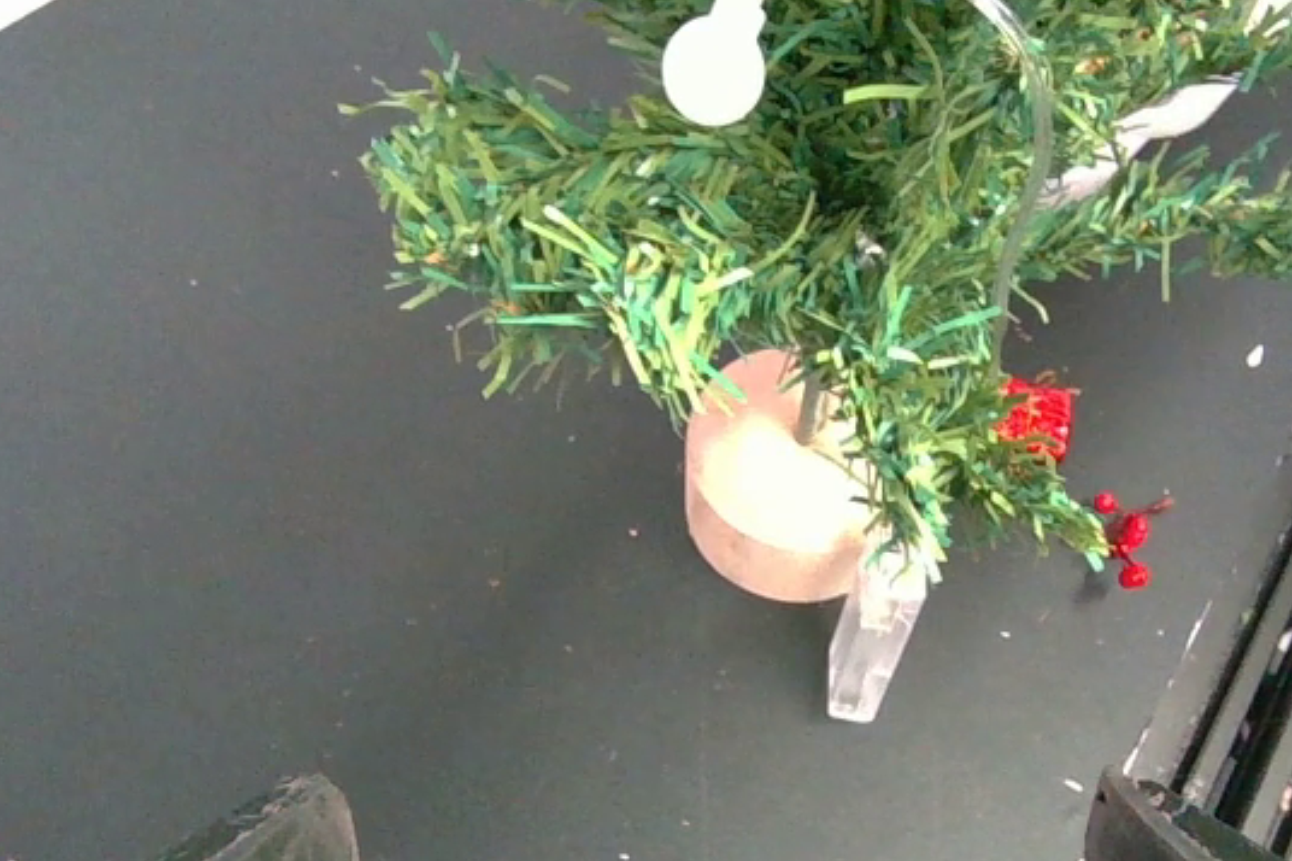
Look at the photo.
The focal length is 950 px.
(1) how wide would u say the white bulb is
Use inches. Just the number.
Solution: 0.6
